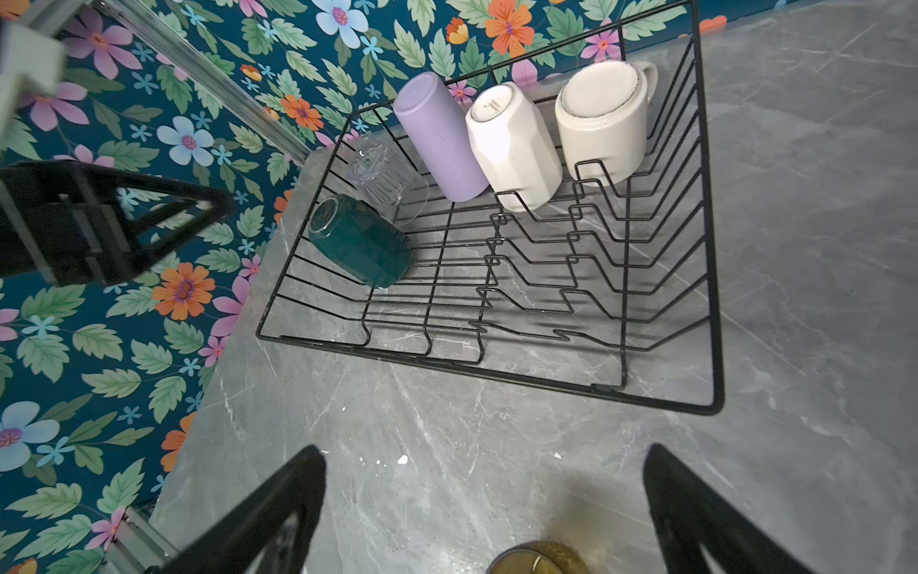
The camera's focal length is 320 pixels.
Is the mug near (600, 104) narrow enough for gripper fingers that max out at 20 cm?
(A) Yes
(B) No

A

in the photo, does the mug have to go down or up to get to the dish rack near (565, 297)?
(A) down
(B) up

A

